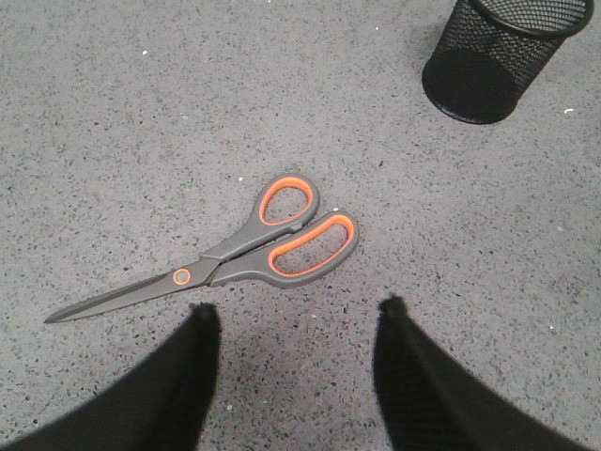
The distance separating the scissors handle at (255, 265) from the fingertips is 184 millimeters.
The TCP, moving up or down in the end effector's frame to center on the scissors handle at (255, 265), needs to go 68 millimeters down.
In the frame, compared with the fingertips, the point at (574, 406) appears lower.
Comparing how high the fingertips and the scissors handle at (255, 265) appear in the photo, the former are lower.
